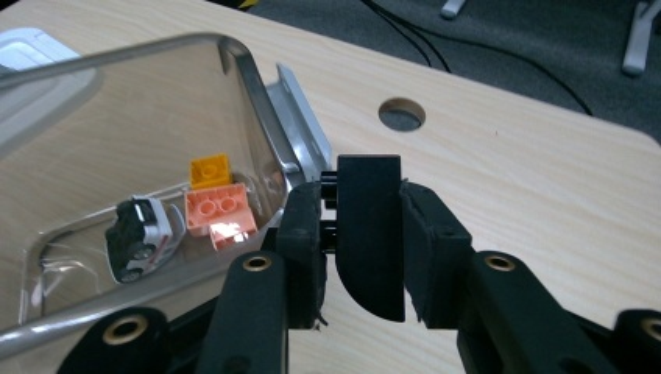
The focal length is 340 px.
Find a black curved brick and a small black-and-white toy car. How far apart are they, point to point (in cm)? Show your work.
Black curved brick: pixel (370, 234), depth ≈ 9.9 cm
Small black-and-white toy car: pixel (137, 237), depth ≈ 22.8 cm
Gap across the image ≈ 14.3 cm
Depth gap = 22.8 - 9.9 = 12.9 cm
Total distance = √(gap across the image² + depth gap²) = √(14.3² + 12.9²) = 19.3 cm
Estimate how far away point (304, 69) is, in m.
0.397
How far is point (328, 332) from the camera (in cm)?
24.6
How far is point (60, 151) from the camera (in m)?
0.244
